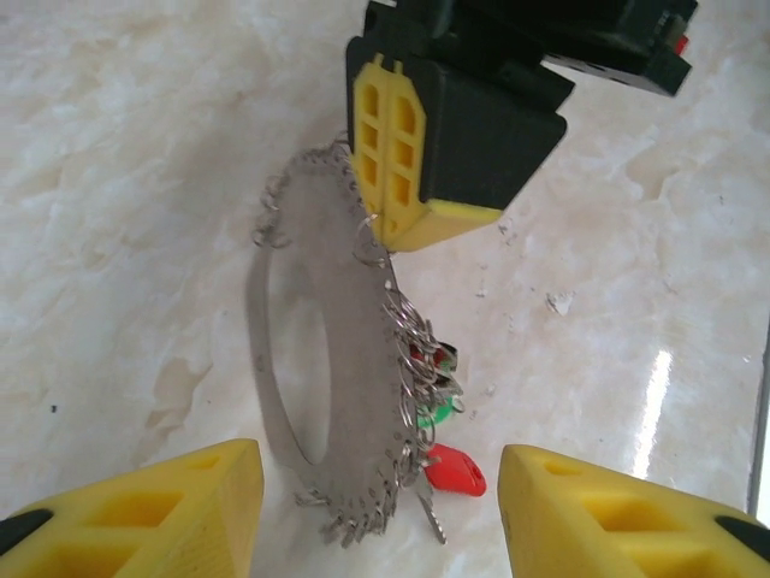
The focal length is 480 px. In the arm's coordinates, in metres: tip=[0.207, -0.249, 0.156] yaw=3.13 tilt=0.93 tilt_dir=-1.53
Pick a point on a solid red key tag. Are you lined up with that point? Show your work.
Solid red key tag: at (454, 471)
Going straight down, the gripper lands at: (395, 498)
Gap right in the picture ≈ 0.025 m
Gap up in the picture ≈ 0.014 m
Picture right, in the arm's axes = (cos(yaw), sin(yaw)) = (cos(3.13), sin(3.13)) = (-1.000, 0.012)
Picture up, in the arm's axes = (-sin(yaw), cos(yaw)) = (-0.012, -1.000)
Move = gap right · picture right + gap up · picture up = 0.025 · (-1.000, 0.012) + 0.014 · (-0.012, -1.000) = (-0.025, -0.014) m
New position = tip + move = (0.207, -0.249) + (-0.025, -0.014) = (0.182, -0.263) m
Length of the move = √((-0.025)² + (-0.014)²) = 0.029 m
Lined up (within 0.02 m)? 0.029 ≥ 0.02, so no
